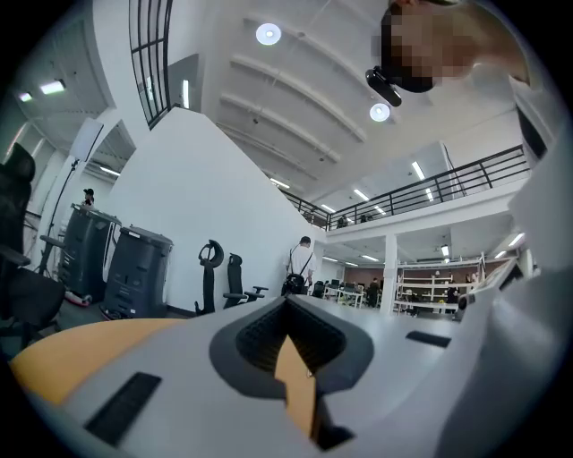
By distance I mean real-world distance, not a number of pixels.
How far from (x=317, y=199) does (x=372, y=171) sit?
3.501 m

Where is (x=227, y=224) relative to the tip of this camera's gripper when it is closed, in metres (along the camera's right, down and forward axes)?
(-1.002, -0.144, 2.073)

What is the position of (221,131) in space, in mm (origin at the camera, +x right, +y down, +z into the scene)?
(-1401, -2108, 2383)

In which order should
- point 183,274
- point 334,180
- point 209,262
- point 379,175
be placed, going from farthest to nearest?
1. point 334,180
2. point 379,175
3. point 183,274
4. point 209,262

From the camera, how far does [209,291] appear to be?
2.309ft

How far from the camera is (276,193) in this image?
2.810 meters

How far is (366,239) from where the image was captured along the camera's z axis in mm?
4202

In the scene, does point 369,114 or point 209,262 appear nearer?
point 209,262

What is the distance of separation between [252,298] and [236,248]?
38.26 inches

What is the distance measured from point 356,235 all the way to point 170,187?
5189 mm

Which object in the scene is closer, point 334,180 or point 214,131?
point 214,131

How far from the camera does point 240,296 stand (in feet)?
4.141

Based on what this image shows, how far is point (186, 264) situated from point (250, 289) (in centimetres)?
109.9

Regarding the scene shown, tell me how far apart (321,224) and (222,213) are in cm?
502.8

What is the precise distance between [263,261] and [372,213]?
17.502 ft

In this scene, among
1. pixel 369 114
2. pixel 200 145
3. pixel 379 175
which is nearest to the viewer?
pixel 200 145

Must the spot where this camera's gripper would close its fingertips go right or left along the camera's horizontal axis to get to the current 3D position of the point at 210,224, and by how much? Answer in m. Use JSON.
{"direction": "left", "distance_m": 1.237}

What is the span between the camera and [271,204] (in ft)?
8.873

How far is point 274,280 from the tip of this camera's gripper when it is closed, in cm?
251.1

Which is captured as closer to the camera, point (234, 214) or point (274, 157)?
point (234, 214)

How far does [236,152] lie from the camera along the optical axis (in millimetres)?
2490

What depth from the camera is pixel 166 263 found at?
4.242 feet

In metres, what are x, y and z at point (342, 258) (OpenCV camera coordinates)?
(3.408, 1.811, 7.827)

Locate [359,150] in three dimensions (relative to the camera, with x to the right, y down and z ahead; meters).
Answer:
(3.380, -3.666, 5.328)

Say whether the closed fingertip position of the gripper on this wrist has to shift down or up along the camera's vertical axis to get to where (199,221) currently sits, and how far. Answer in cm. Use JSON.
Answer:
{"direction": "up", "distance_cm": 18.2}

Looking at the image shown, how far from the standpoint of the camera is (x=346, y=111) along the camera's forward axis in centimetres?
394.9

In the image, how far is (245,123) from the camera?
4.951 meters
